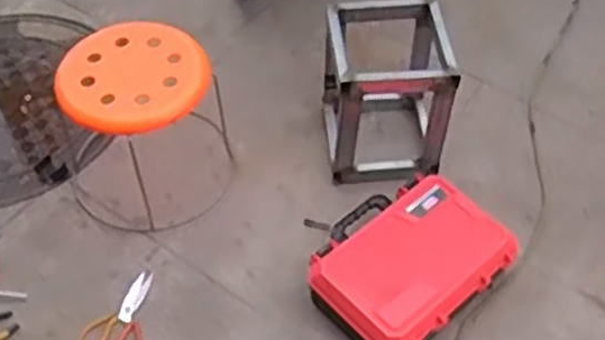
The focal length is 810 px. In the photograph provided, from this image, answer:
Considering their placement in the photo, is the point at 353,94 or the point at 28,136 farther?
the point at 28,136

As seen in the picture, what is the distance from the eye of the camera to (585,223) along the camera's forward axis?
1726mm

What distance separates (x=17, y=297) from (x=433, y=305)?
2.697 ft

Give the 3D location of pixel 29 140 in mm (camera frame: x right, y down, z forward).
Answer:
(-623, -68, 1883)

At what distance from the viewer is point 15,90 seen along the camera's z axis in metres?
1.92

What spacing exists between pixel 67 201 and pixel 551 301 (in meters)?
1.06

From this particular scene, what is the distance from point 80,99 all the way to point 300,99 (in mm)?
662

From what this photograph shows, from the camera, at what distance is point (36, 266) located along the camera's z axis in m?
1.70

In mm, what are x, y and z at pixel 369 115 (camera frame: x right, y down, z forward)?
(158, -129, 1879)

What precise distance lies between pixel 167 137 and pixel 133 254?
276 mm

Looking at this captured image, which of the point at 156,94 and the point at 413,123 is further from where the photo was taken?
the point at 413,123

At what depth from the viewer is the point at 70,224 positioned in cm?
175.7

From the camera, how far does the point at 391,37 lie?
7.004 ft

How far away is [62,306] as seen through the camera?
1638mm

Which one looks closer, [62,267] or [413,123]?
[62,267]

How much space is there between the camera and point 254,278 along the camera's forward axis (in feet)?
5.44

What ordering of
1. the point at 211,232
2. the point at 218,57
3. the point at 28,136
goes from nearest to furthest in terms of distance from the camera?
the point at 211,232 → the point at 28,136 → the point at 218,57

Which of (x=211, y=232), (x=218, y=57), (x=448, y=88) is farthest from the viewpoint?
(x=218, y=57)

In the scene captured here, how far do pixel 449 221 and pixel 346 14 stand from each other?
0.49 metres

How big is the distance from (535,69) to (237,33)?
765 mm

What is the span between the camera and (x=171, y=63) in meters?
1.61

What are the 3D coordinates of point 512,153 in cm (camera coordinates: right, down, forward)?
(48.1, -3.8, 182.2)

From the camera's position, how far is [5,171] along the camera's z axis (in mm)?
1833
